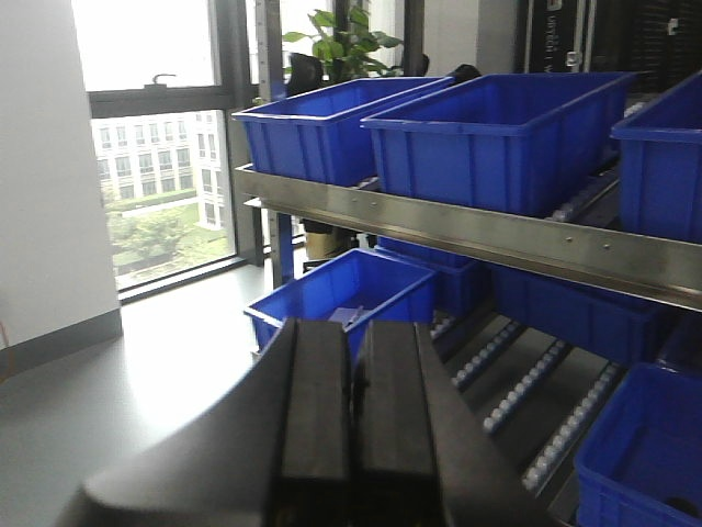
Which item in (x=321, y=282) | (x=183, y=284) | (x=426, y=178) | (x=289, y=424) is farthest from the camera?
(x=183, y=284)

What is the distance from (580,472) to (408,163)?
60.7cm

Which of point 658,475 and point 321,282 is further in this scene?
point 321,282

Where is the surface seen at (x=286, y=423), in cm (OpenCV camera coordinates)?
(-0.8, 2.7, 7.9)

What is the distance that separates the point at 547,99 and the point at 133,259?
2168 millimetres

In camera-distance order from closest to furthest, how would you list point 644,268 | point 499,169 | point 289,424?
point 289,424 → point 644,268 → point 499,169

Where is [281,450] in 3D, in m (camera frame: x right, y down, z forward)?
(-0.008, 0.028, 0.072)

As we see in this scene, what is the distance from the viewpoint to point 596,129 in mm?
1046

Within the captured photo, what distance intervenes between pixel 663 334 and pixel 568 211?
0.545 meters

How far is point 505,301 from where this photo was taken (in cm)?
161.6

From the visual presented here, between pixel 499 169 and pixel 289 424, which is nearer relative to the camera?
pixel 289 424

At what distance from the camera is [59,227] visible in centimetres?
204.0

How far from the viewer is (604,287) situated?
83.5 centimetres

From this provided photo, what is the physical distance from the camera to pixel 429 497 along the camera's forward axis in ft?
0.227

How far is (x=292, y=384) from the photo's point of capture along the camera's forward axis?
90 millimetres

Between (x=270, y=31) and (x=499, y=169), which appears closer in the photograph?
(x=499, y=169)

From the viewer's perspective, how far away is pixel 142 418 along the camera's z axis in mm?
1566

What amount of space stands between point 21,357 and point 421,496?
7.101 ft

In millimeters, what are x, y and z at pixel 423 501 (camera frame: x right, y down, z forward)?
(11, 34, 70)

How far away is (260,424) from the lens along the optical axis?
0.252 ft

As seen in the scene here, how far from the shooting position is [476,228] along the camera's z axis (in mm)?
972

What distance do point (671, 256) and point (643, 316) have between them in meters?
0.557

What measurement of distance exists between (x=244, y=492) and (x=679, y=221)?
85.2 centimetres
